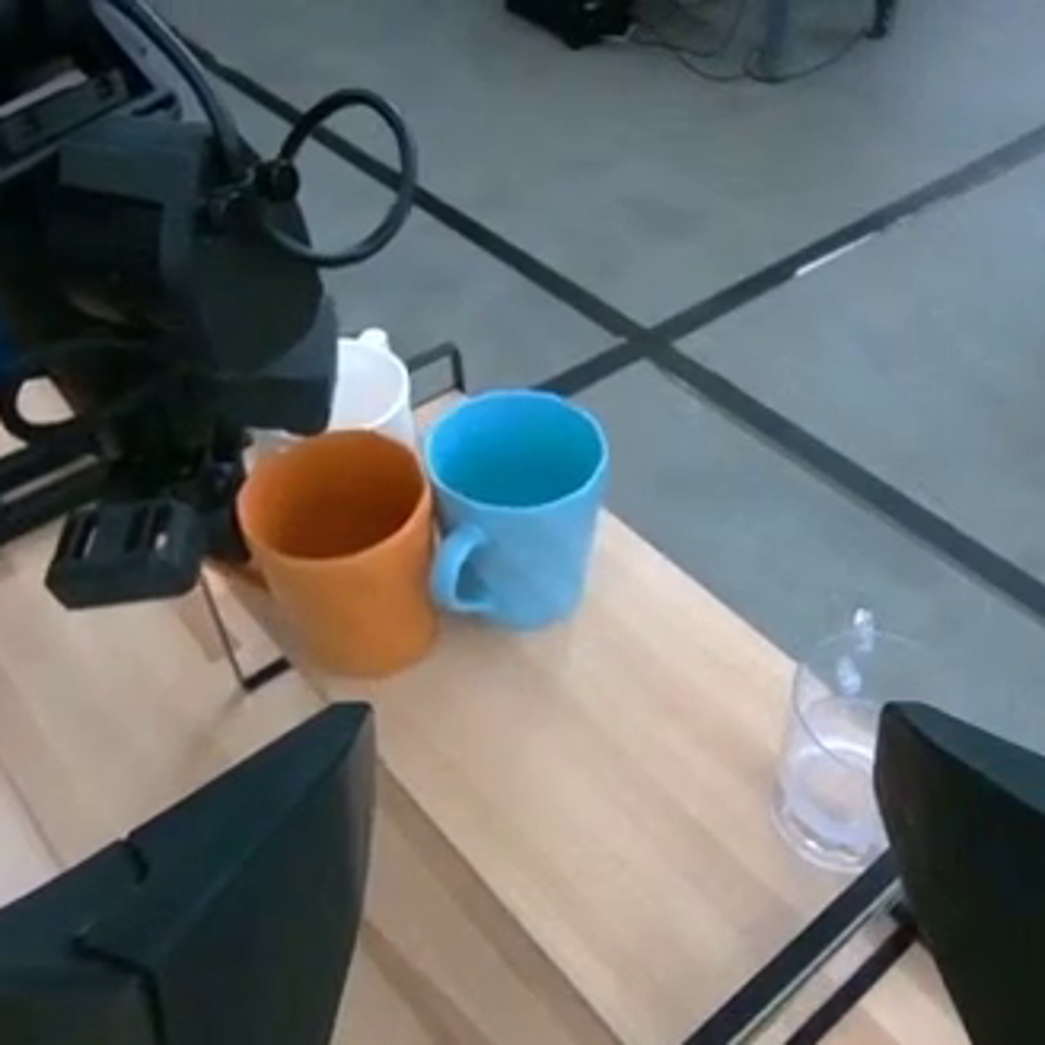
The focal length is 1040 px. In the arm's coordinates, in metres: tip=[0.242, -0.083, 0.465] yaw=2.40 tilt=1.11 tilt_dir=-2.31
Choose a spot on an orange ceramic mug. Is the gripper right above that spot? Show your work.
Orange ceramic mug: at (339, 498)
Going straight down, the gripper lands: below the picture
Error right in the picture ≈ -0.123 m
Error up in the picture ≈ 0.320 m
Picture right, in the arm's axes = (cos(yaw), sin(yaw)) = (cos(2.40), sin(2.40)) = (-0.737, 0.675)
Picture up, in the arm's axes = (-sin(yaw), cos(yaw)) = (-0.675, -0.737)
Move = error right * picture right + error up * picture up = -0.123 * (-0.737, 0.675) + 0.320 * (-0.675, -0.737) = (-0.125, -0.319) m
Goal = tip + move = (0.242, -0.083) + (-0.125, -0.319) = (0.117, -0.402) m
Distance to move = sqrt((-0.125)^2 + (-0.319)^2) = 0.343 m
Lined up (within 0.02 m)? 0.343 >= 0.02, so no
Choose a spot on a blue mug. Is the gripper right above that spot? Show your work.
Blue mug: at (514, 447)
Going straight down, the gripper lands: below the picture
Error right in the picture ≈ -0.036 m
Error up in the picture ≈ 0.350 m
Picture right, in the arm's axes = (cos(yaw), sin(yaw)) = (cos(2.40), sin(2.40)) = (-0.737, 0.675)
Picture up, in the arm's axes = (-sin(yaw), cos(yaw)) = (-0.675, -0.737)
Move = error right * picture right + error up * picture up = -0.036 * (-0.737, 0.675) + 0.350 * (-0.675, -0.737) = (-0.210, -0.282) m
Goal = tip + move = (0.242, -0.083) + (-0.210, -0.282) = (0.032, -0.365) m
Distance to move = sqrt((-0.210)^2 + (-0.282)^2) = 0.352 m
Lined up (within 0.02 m)? 0.352 >= 0.02, so no
